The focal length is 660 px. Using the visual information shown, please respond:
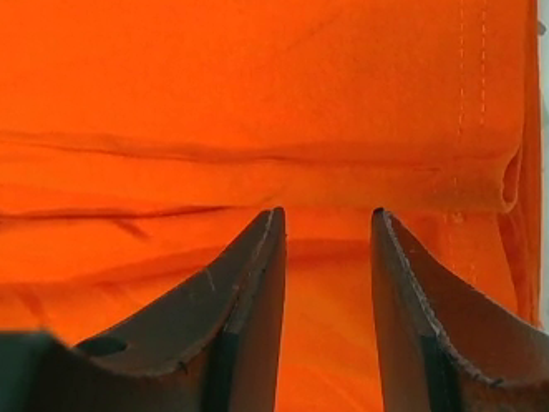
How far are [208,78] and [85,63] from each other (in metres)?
0.046

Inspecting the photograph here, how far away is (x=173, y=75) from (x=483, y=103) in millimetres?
101

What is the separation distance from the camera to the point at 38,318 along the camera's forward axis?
0.267m

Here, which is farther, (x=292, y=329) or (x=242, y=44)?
(x=292, y=329)

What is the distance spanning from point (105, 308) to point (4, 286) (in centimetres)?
4.9

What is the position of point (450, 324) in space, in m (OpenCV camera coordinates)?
(0.022, 0.015, 0.083)

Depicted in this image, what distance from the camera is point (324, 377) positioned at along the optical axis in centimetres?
23.9

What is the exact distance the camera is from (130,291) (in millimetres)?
250

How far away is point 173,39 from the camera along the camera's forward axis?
21.2 centimetres

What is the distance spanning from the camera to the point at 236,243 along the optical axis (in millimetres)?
123

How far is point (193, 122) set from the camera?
22.0 cm

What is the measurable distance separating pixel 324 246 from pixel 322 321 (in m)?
0.027

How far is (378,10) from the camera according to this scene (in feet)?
0.603

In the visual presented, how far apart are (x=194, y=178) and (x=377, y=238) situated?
10.8cm

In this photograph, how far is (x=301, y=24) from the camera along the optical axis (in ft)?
0.638

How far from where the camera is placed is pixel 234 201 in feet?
0.729

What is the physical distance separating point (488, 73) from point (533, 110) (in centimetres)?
1.7

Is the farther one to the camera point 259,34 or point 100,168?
point 100,168

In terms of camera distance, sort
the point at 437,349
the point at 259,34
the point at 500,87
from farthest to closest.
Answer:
1. the point at 259,34
2. the point at 500,87
3. the point at 437,349

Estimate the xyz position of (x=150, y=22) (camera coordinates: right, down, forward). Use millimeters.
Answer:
(-40, -60, 213)

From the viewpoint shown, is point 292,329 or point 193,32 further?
point 292,329

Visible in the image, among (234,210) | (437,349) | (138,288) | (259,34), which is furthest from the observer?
(138,288)

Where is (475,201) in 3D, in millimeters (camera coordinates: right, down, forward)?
(59, -1, 188)
